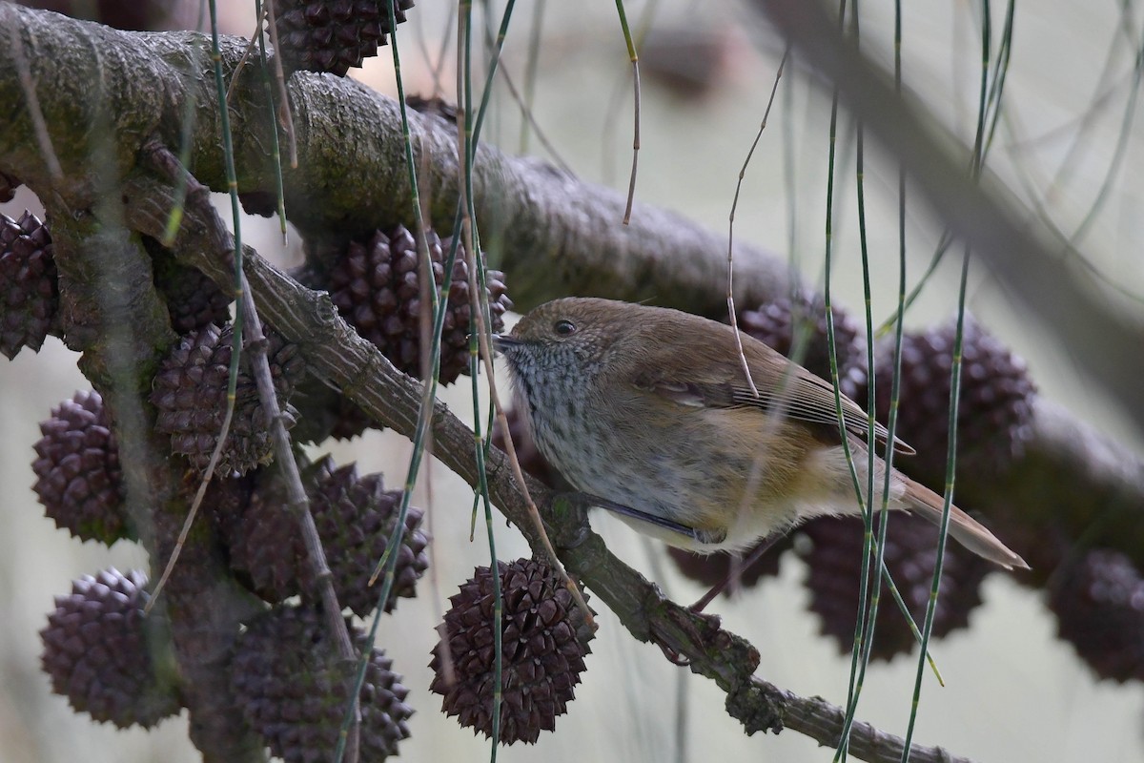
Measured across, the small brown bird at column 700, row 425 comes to 4.0 centimetres.
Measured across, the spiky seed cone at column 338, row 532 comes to 2.2 centimetres.
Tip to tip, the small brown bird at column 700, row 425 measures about 10.4 centimetres.
